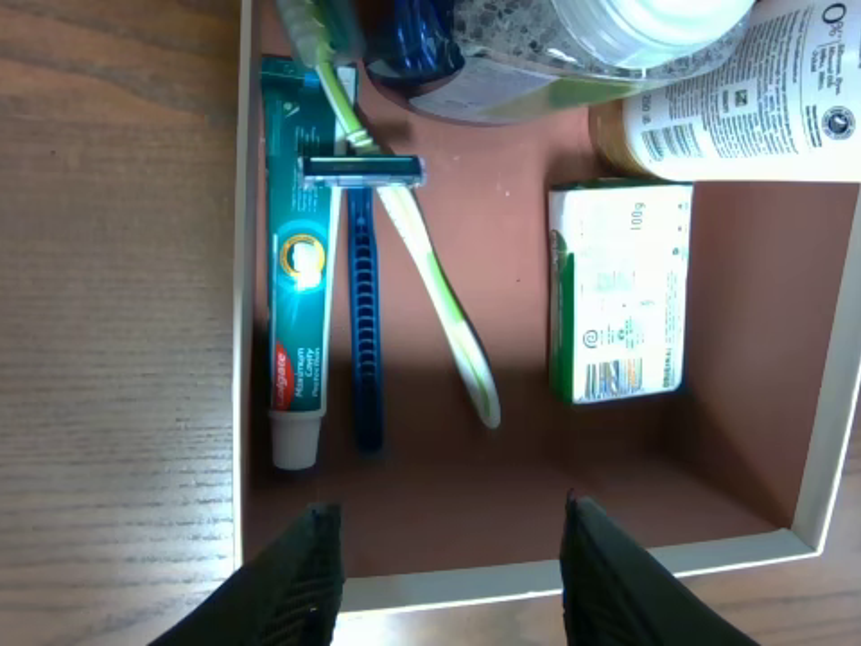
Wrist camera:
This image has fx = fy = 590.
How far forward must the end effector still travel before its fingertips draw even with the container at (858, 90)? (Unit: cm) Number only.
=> 7.3
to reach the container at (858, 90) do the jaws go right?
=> yes
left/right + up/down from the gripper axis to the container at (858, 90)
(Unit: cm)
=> 9.8 right; 6.2 up
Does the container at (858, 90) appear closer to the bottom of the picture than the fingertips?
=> no
